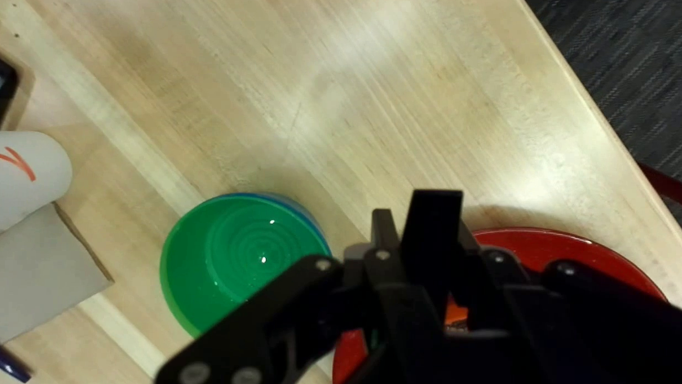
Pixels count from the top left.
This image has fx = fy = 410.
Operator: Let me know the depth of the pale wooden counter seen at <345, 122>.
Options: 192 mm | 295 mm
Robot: 295 mm
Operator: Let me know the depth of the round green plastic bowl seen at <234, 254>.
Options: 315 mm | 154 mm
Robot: 315 mm
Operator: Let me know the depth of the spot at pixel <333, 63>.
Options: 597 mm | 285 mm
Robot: 285 mm
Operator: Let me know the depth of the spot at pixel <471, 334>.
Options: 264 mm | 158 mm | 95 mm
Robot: 95 mm
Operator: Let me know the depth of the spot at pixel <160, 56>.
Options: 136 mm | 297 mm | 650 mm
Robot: 297 mm
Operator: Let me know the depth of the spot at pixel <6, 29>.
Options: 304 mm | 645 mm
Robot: 304 mm
